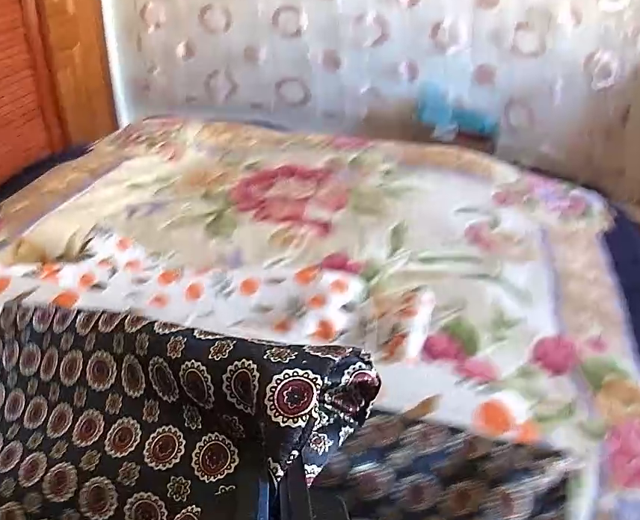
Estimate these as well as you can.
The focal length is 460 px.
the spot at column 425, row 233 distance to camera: 850 mm
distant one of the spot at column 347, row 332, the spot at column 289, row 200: The spot at column 289, row 200
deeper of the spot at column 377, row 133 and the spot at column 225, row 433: The spot at column 377, row 133
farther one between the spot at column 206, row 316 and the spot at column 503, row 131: The spot at column 503, row 131
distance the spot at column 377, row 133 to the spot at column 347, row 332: 1461 mm
